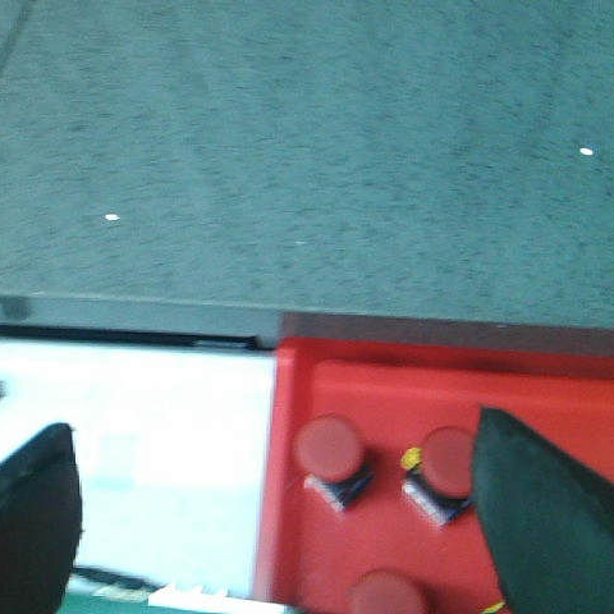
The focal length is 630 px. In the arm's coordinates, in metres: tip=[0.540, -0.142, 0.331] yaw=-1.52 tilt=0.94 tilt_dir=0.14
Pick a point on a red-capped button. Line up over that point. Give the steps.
Red-capped button: at (383, 591)
Where the gripper would land: (339, 608)
Gap right in the image ≈ 0.021 m
Gap up in the image ≈ 0.009 m
Image right, in the arm's axes = (cos(yaw), sin(yaw)) = (cos(-1.52), sin(-1.52)) = (0.051, -0.999)
Image up, in the arm's axes = (-sin(yaw), cos(yaw)) = (0.999, 0.051)
Move = gap right × image right + gap up × image up = 0.021 × (0.051, -0.999) + 0.009 × (0.999, 0.051) = (0.010, -0.021) m
Goal = tip + move = (0.540, -0.142) + (0.010, -0.021) = (0.550, -0.163) m
Distance to move = √(0.010² + (-0.021)²) = 0.023 m
Lined up already (within 0.02 m)? 0.023 ≥ 0.02, so no
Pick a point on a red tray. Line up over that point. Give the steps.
Red tray: at (613, 412)
Where the gripper would land: (339, 608)
Gap right in the image ≈ 0.181 m
Gap up in the image ≈ 0.120 m
Image right, in the arm's axes = (cos(yaw), sin(yaw)) = (cos(-1.52), sin(-1.52)) = (0.051, -0.999)
Image up, in the arm's axes = (-sin(yaw), cos(yaw)) = (0.999, 0.051)
Move = gap right × image right + gap up × image up = 0.181 × (0.051, -0.999) + 0.120 × (0.999, 0.051) = (0.129, -0.175) m
Goal = tip + move = (0.540, -0.142) + (0.129, -0.175) = (0.669, -0.317) m
Distance to move = √(0.129² + (-0.175)²) = 0.217 m
Lined up already (within 0.02 m)? 0.217 ≥ 0.02, so no
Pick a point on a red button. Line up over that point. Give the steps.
Red button: at (329, 447)
Where the gripper would land: (339, 608)
Gap right in the image ≈ -0.001 m
Gap up in the image ≈ 0.080 m
Image right, in the arm's axes = (cos(yaw), sin(yaw)) = (cos(-1.52), sin(-1.52)) = (0.051, -0.999)
Image up, in the arm's axes = (-sin(yaw), cos(yaw)) = (0.999, 0.051)
Move = gap right × image right + gap up × image up = -0.001 × (0.051, -0.999) + 0.080 × (0.999, 0.051) = (0.080, 0.005) m
Goal = tip + move = (0.540, -0.142) + (0.080, 0.005) = (0.620, -0.137) m
Distance to move = √(0.080² + 0.005²) = 0.080 m
Lined up already (within 0.02 m)? 0.080 ≥ 0.02, so no
